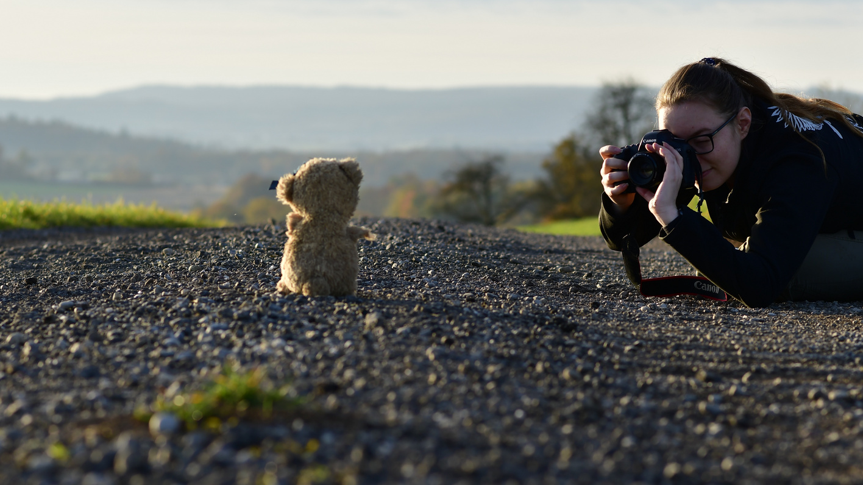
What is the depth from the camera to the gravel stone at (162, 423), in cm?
261.5
